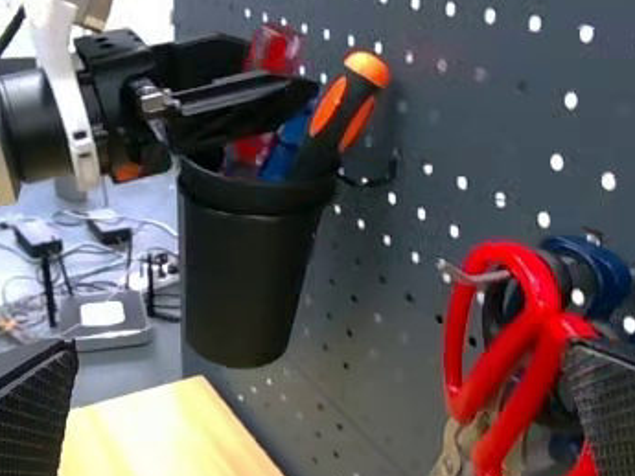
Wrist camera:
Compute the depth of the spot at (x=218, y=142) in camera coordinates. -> 321 millimeters
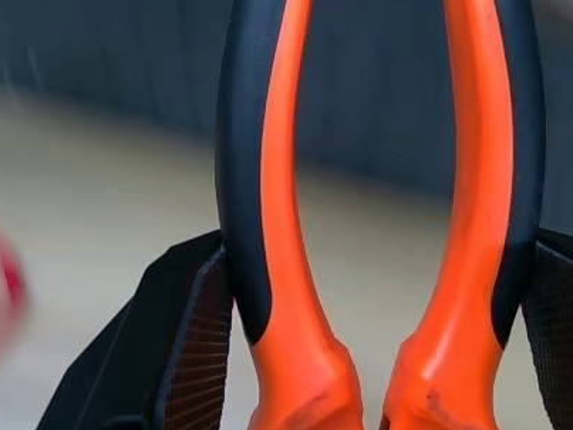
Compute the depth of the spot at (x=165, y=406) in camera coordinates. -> 62 millimeters
